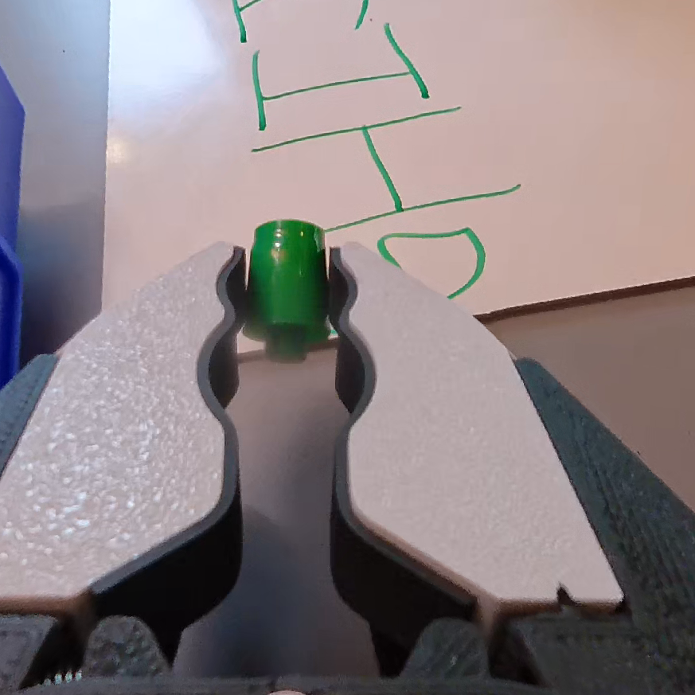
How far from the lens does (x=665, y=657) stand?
0.065 m

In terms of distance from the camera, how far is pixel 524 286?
184mm

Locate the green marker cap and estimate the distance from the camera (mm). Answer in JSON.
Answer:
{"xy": [286, 283], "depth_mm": 127}

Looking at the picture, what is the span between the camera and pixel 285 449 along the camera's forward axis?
0.165 m

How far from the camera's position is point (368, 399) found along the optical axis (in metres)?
0.090

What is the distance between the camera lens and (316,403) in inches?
6.71

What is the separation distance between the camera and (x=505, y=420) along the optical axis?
88mm

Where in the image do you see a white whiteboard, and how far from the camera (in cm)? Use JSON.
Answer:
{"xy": [601, 60], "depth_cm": 22.4}

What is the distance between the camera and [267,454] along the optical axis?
0.164 metres
